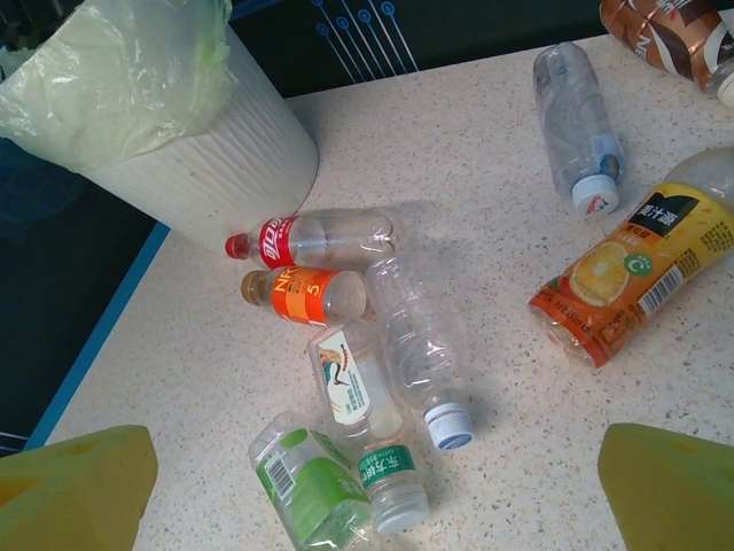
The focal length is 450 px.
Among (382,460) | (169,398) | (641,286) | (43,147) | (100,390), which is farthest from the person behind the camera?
(100,390)

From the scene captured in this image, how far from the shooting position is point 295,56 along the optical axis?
0.677 metres

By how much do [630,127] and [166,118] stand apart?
1.388 feet

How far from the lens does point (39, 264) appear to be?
66.7 cm

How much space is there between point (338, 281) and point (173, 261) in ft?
1.284

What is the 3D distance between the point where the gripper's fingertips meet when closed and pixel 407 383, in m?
0.238

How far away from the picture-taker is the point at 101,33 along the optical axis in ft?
1.186

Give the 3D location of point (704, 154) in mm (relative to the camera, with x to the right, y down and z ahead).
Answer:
(222, -83, 294)

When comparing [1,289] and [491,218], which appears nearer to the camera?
[491,218]

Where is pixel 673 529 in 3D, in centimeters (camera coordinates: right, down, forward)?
(5.0, 4.1, 7.3)

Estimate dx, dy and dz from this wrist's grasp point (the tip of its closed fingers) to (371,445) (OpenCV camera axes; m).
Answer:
(0.000, 0.088, 0.239)

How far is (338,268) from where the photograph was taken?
456mm

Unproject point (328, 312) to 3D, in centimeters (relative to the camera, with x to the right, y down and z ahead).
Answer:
(-3.6, 2.9, 40.1)

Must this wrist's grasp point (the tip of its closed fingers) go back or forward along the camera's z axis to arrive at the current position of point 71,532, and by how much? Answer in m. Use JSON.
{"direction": "back", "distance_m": 0.024}

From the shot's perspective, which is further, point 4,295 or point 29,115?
point 4,295

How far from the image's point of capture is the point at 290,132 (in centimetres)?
55.9

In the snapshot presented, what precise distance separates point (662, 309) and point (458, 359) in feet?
0.485

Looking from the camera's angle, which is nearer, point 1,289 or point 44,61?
point 44,61

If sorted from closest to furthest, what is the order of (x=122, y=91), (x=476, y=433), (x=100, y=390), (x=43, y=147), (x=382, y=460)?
(x=382, y=460) < (x=476, y=433) < (x=122, y=91) < (x=43, y=147) < (x=100, y=390)

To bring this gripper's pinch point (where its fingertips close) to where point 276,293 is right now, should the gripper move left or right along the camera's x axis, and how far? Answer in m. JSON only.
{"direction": "left", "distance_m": 0.092}

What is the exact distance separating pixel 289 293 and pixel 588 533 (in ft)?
0.984

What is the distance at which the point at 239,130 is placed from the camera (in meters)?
0.485

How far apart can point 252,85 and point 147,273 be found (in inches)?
14.58

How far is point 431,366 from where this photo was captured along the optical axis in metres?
0.328

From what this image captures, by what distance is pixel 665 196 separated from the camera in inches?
11.44

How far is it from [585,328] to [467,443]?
0.412ft

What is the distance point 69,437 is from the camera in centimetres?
60.2
